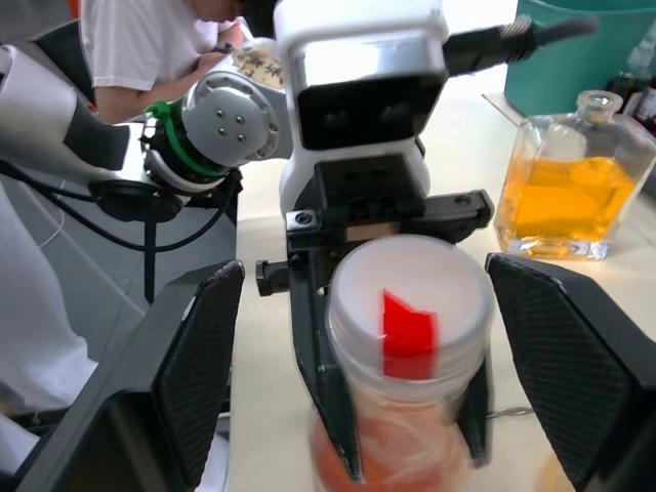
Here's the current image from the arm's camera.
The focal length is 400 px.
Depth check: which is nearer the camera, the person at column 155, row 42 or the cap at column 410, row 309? cap
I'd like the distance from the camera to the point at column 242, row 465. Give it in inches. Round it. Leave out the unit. 9
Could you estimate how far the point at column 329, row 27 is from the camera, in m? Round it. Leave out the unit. 0.10
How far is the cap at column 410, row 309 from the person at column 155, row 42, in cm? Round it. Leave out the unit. 95
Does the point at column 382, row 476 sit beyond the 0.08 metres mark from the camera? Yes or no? Yes.
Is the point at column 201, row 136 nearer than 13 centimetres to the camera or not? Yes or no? No.
